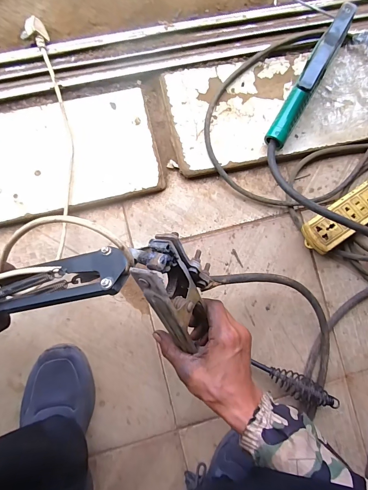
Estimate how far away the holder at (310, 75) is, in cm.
47.2
